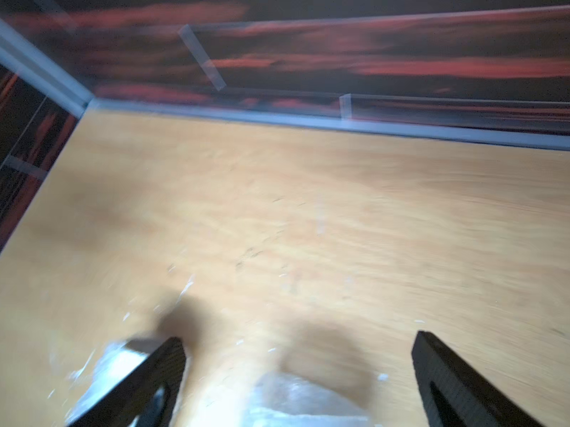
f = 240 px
I want the one farther from the camera, pixel (547, 231) or pixel (160, 81). -> Pixel (160, 81).
How far is pixel (542, 117) from me, looking through this camera, in mm? -> 307 mm.
Which is closer to the camera if you compare pixel (423, 293) and pixel (244, 248)? -> Pixel (423, 293).
Give me the range from the camera to pixel (12, 206). Use mm. -> 564 mm.
Work out how far pixel (160, 81) is from pixel (423, 293). Use mm. -> 598 mm.
